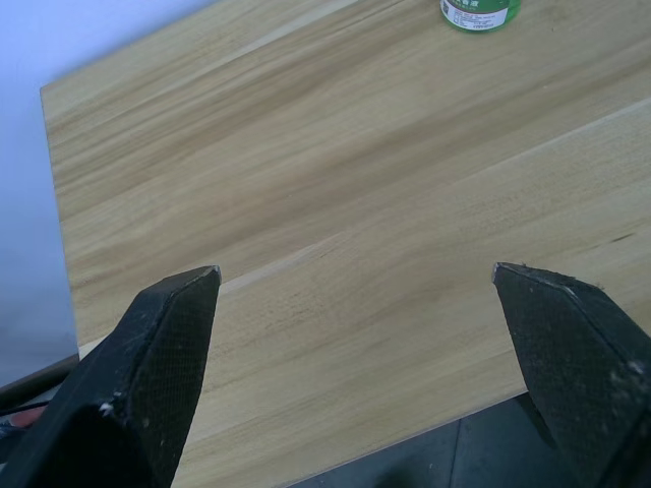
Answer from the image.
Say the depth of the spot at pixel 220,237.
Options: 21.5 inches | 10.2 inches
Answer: 10.2 inches
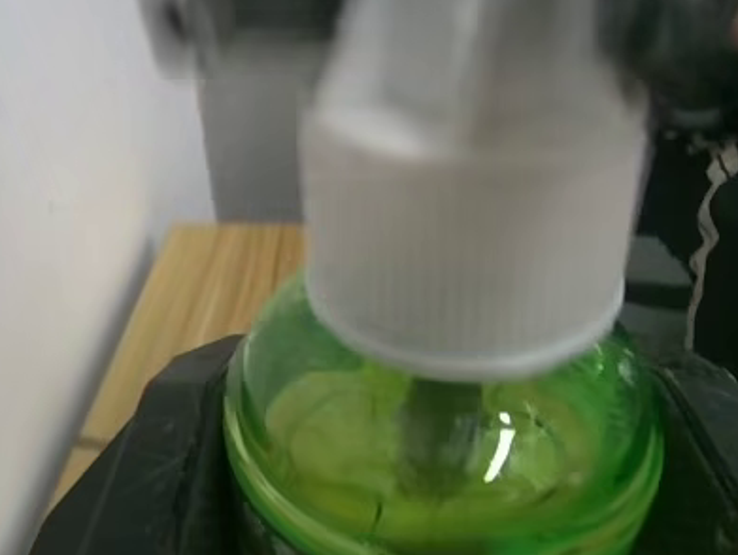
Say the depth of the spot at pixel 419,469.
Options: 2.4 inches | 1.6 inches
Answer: 2.4 inches
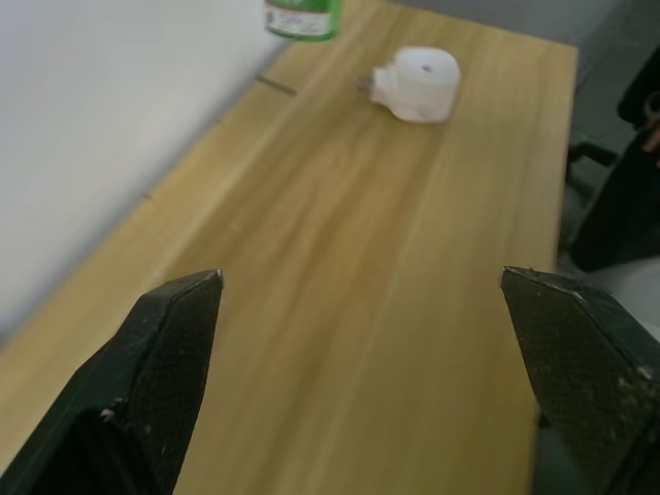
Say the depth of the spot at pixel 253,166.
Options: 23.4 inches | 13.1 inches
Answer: 13.1 inches
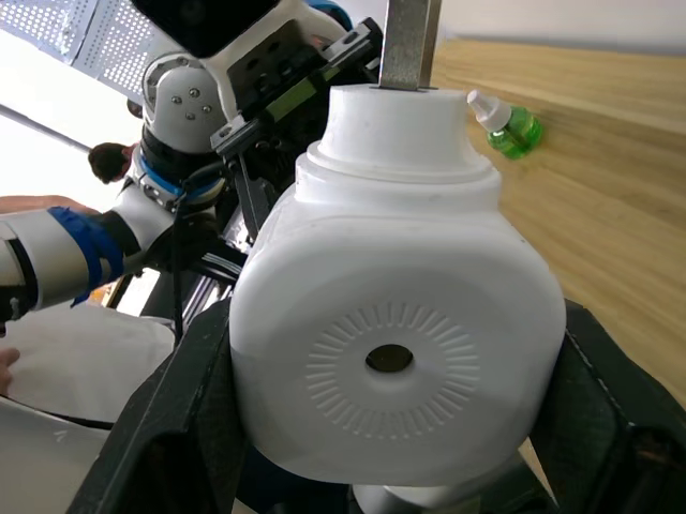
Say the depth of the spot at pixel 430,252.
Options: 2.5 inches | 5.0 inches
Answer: 2.5 inches
